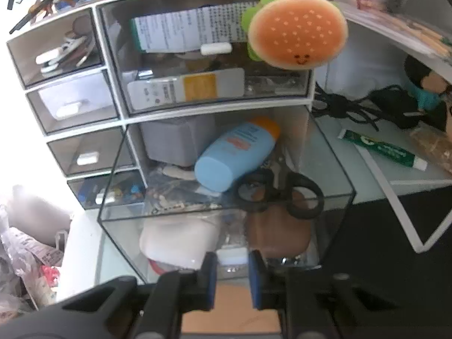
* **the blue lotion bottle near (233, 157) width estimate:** 39 mm
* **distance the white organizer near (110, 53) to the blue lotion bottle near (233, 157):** 116 mm
